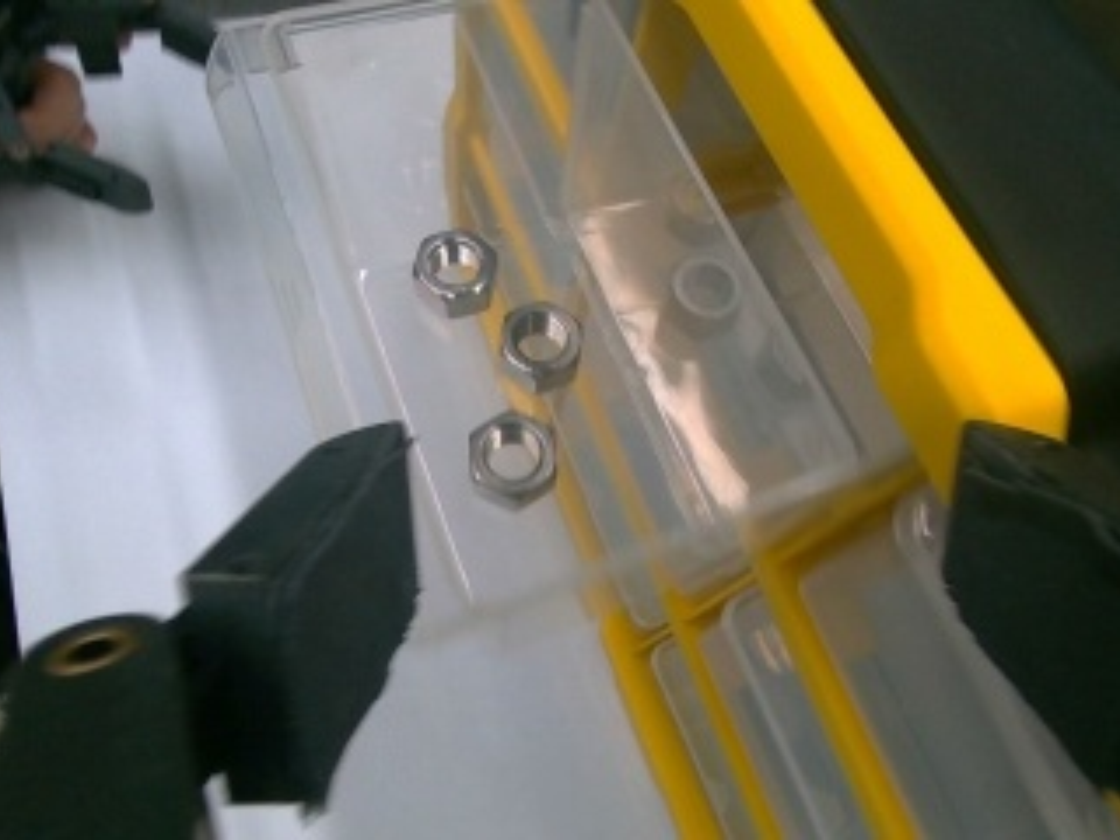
(1) How wide does the hand have to open to take the nut at <456, 267>?
Solution: 2.1 cm.
(2) what depth is the nut at <456, 267> at
Solution: 20.4 cm.
